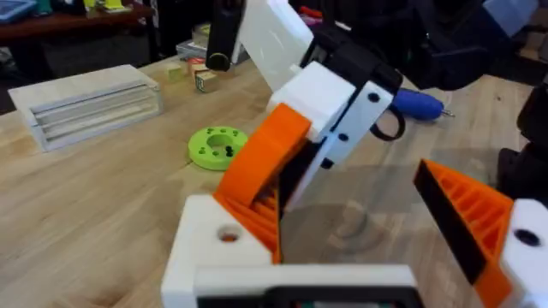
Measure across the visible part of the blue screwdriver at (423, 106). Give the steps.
True span ≈ 4.7 cm
Edge pixels: (420, 120), (427, 94)
Span in pixels = √((427 − 420)² + (120 − 94)²) = 27 px
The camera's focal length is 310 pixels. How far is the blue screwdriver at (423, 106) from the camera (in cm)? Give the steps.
Depth = focal length × true span ÷ span in pixels = 310 × 4.7 ÷ 27 = 54.0 cm
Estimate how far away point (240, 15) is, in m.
0.277
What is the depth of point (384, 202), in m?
0.408
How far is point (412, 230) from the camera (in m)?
0.373
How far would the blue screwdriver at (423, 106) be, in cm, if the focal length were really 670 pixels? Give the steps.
Depth = focal length × true span ÷ span in pixels = 670 × 4.7 ÷ 27 = 116.6 cm
